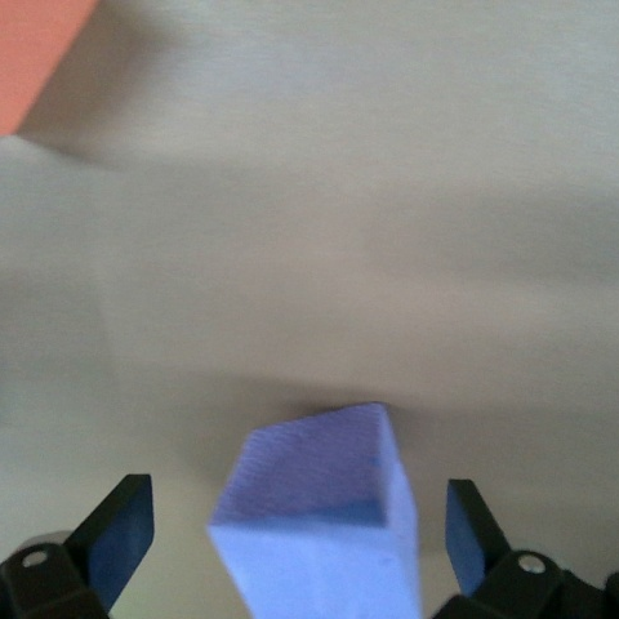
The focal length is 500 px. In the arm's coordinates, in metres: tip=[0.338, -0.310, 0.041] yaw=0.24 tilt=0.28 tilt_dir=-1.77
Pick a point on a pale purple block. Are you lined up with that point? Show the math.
Pale purple block: at (321, 516)
Where the gripper would land: (300, 504)
Gap right in the image ≈ 0.008 m
Gap up in the image ≈ 0.001 m
Image right, in the arm's axes = (cos(yaw), sin(yaw)) = (cos(0.24), sin(0.24)) = (0.971, 0.238)
Image up, in the arm's axes = (-sin(yaw), cos(yaw)) = (-0.238, 0.971)
Move = gap right * image right + gap up * image up = 0.008 * (0.971, 0.238) + 0.001 * (-0.238, 0.971) = (0.008, 0.003) m
Goal = tip + move = (0.338, -0.310) + (0.008, 0.003) = (0.346, -0.307) m
Distance to move = sqrt(0.008^2 + 0.003^2) = 0.009 m
Lined up (within 0.02 m)? 0.009 < 0.02, so yes
